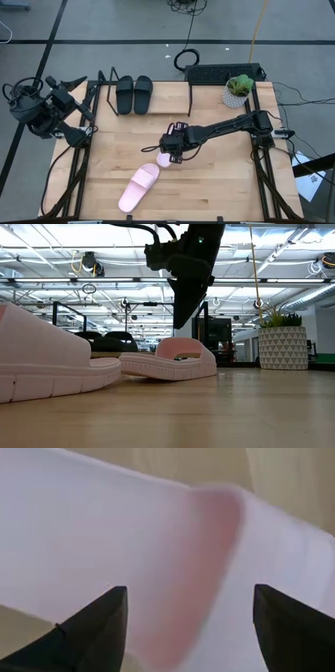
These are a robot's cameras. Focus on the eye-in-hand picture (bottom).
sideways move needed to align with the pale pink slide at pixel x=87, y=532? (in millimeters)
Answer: left 47 millimeters
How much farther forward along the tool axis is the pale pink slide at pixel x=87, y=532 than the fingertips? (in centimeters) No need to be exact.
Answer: about 6 centimeters
